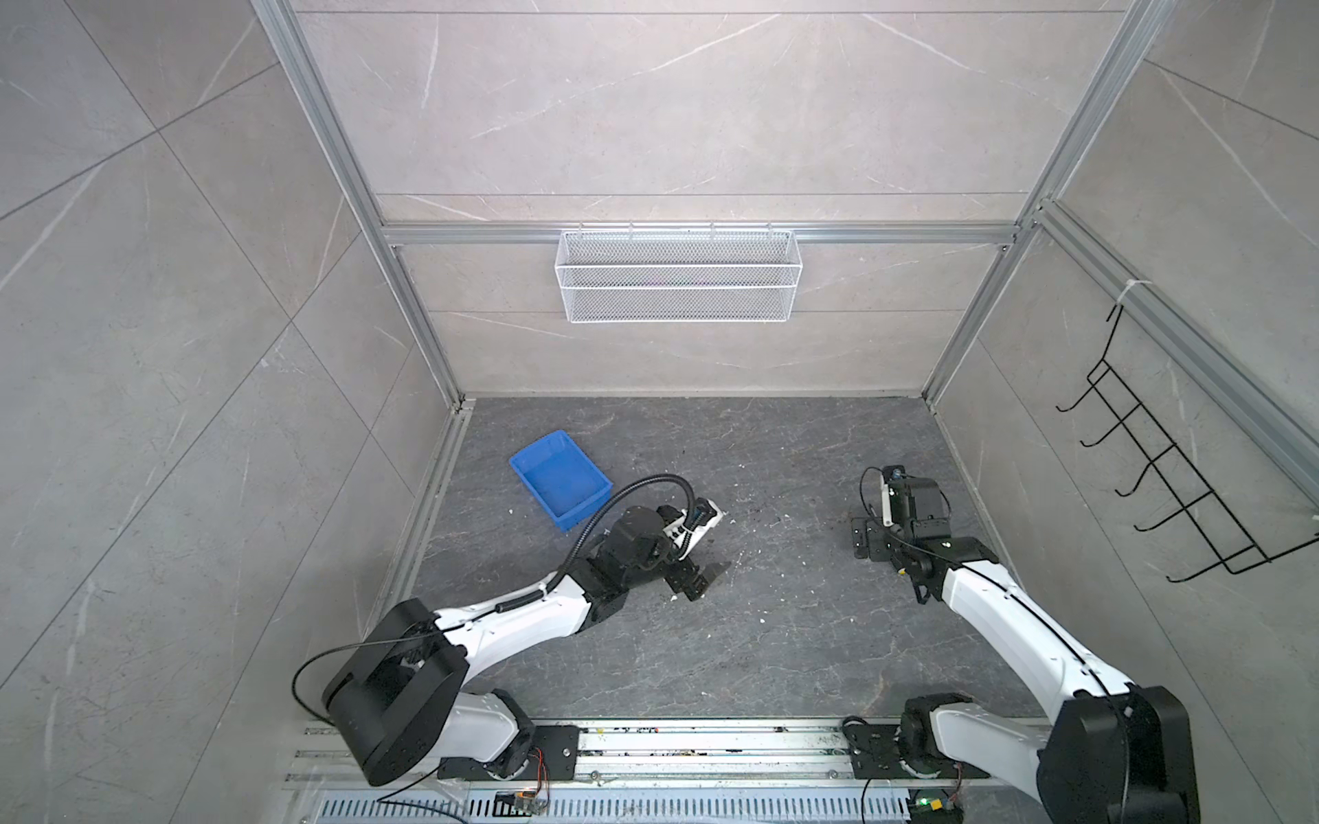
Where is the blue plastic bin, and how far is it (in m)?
(572, 489), 1.076 m
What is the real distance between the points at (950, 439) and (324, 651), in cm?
127.0
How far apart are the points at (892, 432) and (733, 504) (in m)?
0.434
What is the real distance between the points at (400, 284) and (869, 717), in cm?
114.9
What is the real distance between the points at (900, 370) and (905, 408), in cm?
9.4
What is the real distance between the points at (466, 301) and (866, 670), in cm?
105.1
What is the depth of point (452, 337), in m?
1.143
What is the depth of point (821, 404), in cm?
123.0
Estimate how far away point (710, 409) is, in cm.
121.0
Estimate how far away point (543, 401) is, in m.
1.236
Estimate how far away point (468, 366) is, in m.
1.215
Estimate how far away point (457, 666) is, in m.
0.430
